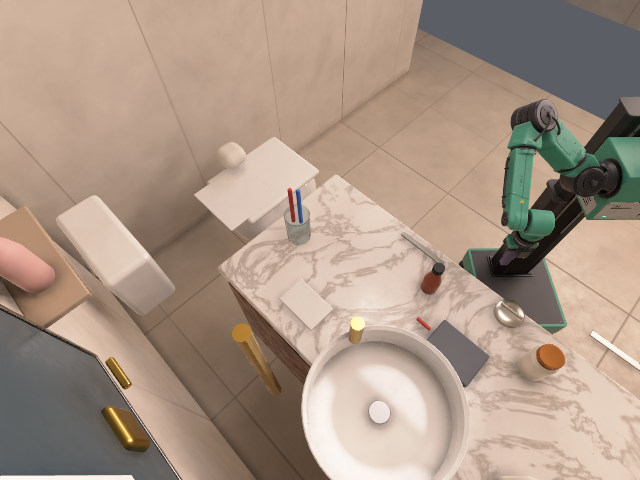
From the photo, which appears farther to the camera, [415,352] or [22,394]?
[415,352]

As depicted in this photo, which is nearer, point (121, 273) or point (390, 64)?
point (121, 273)

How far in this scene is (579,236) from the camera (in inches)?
93.94

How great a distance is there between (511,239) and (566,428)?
52.4cm

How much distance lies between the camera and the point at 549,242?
67.31 inches

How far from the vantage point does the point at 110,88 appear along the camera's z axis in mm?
1559

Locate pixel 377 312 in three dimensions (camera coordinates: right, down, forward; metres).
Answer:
(0.180, 0.227, 1.209)

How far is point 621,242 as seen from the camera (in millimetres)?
2360

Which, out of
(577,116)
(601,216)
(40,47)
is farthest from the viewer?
(577,116)

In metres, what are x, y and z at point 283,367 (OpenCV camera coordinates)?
(-0.189, 0.660, 1.998)

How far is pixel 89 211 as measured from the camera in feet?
4.899

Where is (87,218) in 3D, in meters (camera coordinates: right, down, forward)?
(-0.889, -0.082, 1.476)

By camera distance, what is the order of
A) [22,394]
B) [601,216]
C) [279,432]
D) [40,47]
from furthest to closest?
[279,432] → [40,47] → [601,216] → [22,394]

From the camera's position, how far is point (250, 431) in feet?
6.055

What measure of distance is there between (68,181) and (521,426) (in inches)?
75.02

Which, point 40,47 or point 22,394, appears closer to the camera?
point 22,394

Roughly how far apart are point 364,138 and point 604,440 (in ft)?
7.444

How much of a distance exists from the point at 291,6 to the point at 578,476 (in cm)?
218.7

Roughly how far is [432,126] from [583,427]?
2.312 meters

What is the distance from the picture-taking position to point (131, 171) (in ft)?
6.151

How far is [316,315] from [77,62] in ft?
4.150

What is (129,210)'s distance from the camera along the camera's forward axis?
2014mm

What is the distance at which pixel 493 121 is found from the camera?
2.921 metres
